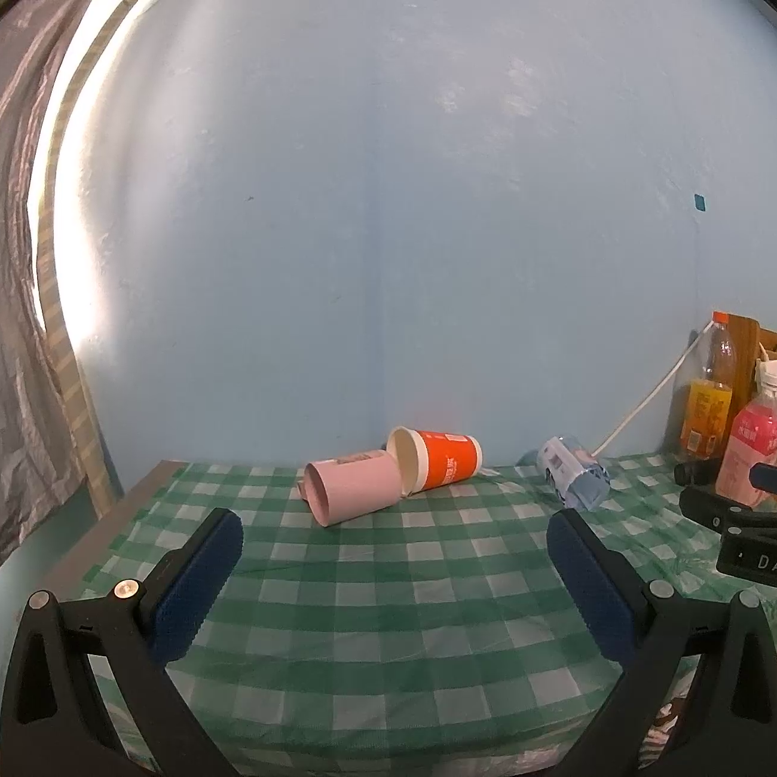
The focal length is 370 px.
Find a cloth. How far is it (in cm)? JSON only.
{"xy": [419, 635], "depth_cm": 25.6}
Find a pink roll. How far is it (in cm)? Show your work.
Position in the image: (350, 486)
Endpoints: (341, 457), (360, 515)
Apparent size = sqrt((360 - 341)^2 + (515 - 457)^2) = 61 px
Real size ≈ 6.9 cm
Depth = focal length * real size / apparent size = 370 * 6.9 / 61 = 41.9 cm
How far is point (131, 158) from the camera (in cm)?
38.1
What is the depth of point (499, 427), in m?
0.536
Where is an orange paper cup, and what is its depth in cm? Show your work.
Position in the image: (433, 459)
Endpoints: (428, 431), (443, 485)
Apparent size = sqrt((443 - 428)^2 + (485 - 431)^2) = 56 px
Real size ≈ 7.2 cm
Depth = focal length * real size / apparent size = 370 * 7.2 / 56 = 47.6 cm
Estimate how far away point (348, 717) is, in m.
0.179
